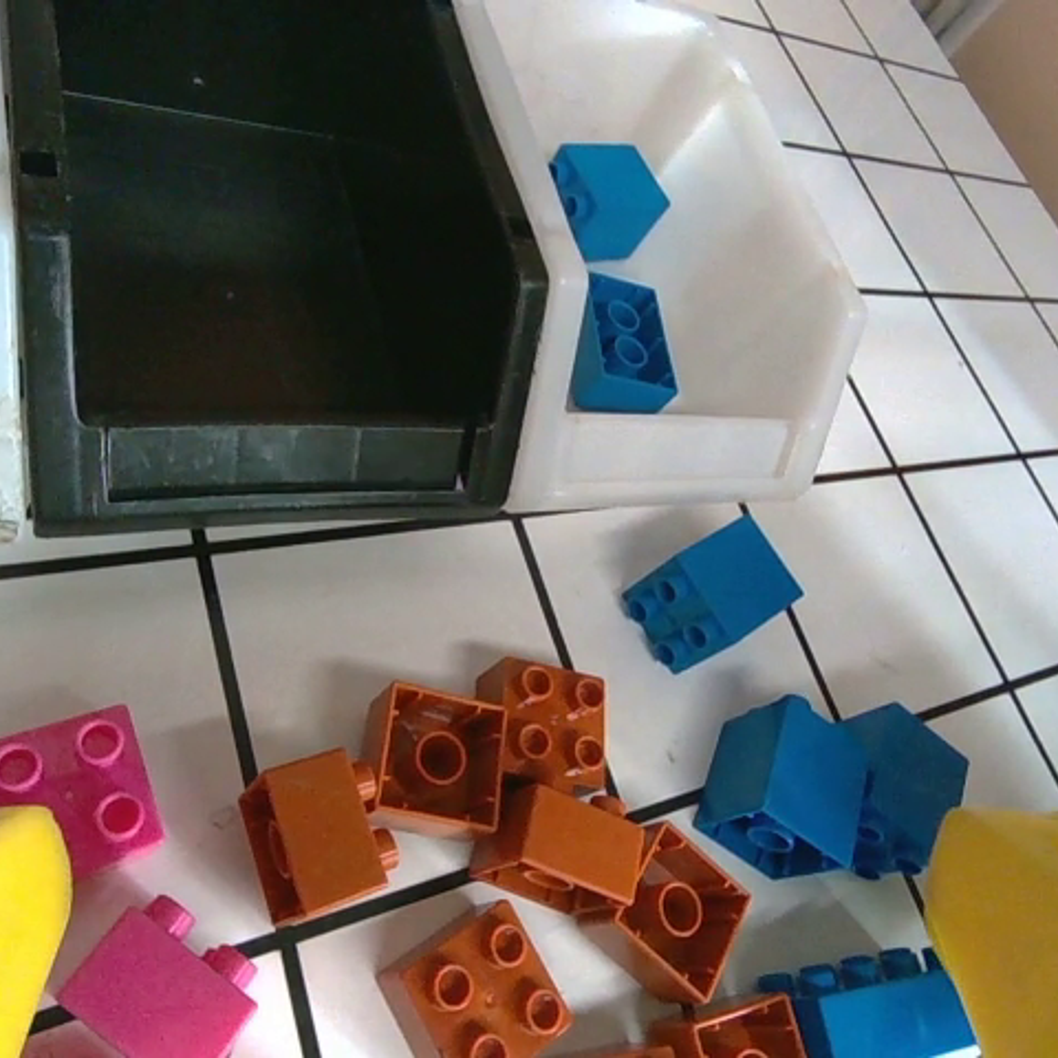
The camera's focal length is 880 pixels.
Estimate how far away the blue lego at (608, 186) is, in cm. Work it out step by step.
Actual size: about 4.3 cm
Edge pixels: (591, 143), (634, 249)
Size in the image = sqrt((634 - 591)^2 + (249 - 143)^2) = 114 px
Distance = focal length * actual size / size in the image = 880 * 4.3 / 114 = 33.2 cm
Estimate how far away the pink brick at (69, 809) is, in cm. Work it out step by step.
Actual size: about 3.2 cm
Edge pixels: (44, 725), (88, 873)
Size in the image = sqrt((88 - 44)^2 + (873 - 725)^2) = 154 px
Distance = focal length * actual size / size in the image = 880 * 3.2 / 154 = 18.3 cm
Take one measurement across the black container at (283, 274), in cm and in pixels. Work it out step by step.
Actual size: about 12.1 cm
Edge pixels: (20, 268), (535, 243)
Size in the image = sqrt((535 - 20)^2 + (268 - 243)^2) = 516 px
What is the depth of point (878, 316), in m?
0.433
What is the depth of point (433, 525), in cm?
26.9
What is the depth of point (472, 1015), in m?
0.192
